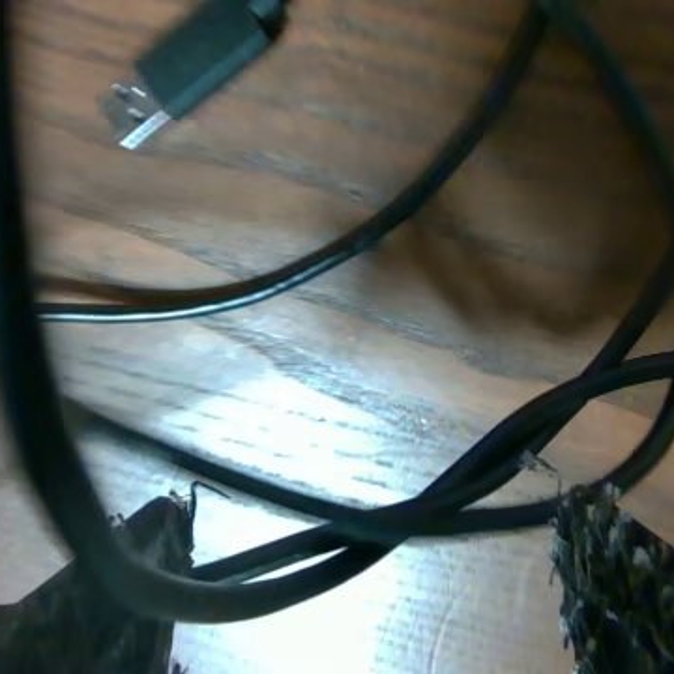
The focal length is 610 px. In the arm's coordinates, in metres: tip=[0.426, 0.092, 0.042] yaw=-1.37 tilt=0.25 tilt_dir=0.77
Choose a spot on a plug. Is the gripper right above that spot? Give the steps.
Plug: pixel (227, 30)
Spot straight below the gripper: (388, 432)
Offset right in the picture ~ -0.033 m
Offset up in the picture ~ 0.088 m
Picture right, in the arm's axes = (cos(yaw), sin(yaw)) = (cos(-1.37), sin(-1.37)) = (0.199, -0.980)
Picture up, in the arm's axes = (-sin(yaw), cos(yaw)) = (0.980, 0.199)
Move = offset right * picture right + offset up * picture up = -0.033 * (0.199, -0.980) + 0.088 * (0.980, 0.199) = (0.080, 0.050) m
Target = tip + move = (0.426, 0.092) + (0.080, 0.050) = (0.506, 0.142) m
Length of the move = sqrt(0.080**2 + 0.050**2) = 0.094 m
Lined up (within 0.02 m)? 0.094 >= 0.02, so no
